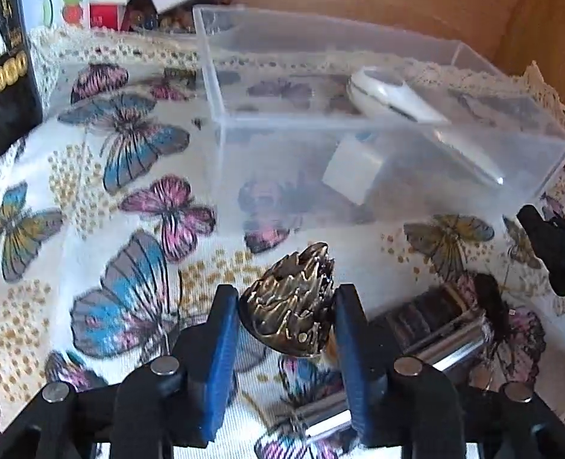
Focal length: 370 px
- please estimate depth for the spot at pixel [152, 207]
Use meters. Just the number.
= 0.188
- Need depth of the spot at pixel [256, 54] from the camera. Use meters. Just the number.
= 0.298
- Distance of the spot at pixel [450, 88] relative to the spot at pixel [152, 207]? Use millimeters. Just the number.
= 303
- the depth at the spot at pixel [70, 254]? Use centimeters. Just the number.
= 15.9
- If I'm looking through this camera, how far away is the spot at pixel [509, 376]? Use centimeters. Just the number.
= 15.6
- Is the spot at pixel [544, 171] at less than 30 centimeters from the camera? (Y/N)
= Y
